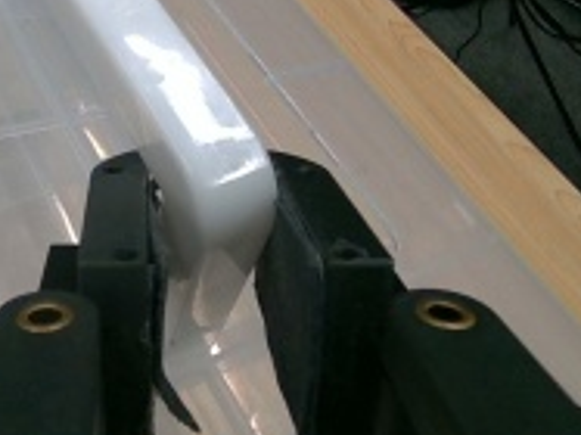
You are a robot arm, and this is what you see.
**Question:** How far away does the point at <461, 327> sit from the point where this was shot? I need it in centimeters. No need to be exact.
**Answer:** ~7 centimeters

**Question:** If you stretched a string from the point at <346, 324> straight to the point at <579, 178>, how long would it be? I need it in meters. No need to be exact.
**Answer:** ~1.50 meters

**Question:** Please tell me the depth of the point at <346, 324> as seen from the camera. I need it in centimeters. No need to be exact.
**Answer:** ~8 centimeters

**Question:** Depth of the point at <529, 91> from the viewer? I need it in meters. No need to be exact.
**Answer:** ~1.58 meters

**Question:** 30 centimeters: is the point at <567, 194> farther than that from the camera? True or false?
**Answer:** true

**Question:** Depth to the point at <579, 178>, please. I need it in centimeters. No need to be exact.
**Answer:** ~147 centimeters

